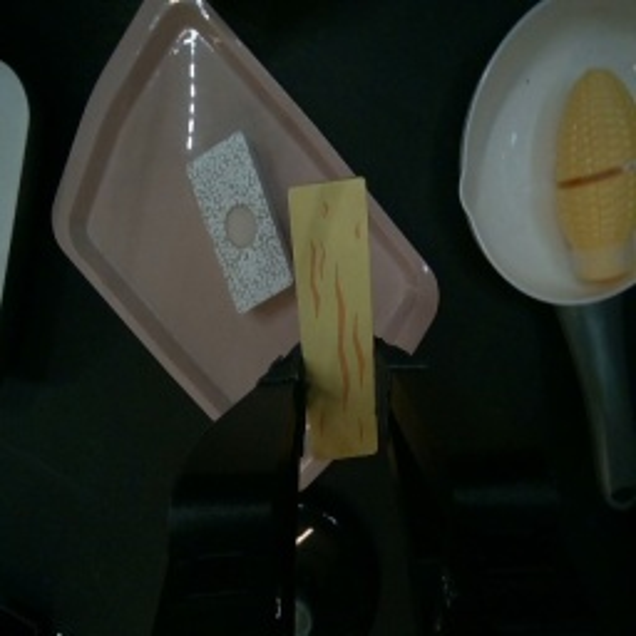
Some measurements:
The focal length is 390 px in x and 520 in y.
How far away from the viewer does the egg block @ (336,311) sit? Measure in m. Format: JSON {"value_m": 0.124}
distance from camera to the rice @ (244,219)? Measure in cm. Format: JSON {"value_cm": 21.6}
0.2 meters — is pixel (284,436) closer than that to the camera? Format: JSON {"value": true}
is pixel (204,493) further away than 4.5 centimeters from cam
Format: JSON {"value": true}
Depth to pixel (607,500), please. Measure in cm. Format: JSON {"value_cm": 21.9}
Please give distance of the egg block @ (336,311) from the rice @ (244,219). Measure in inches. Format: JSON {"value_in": 4.4}
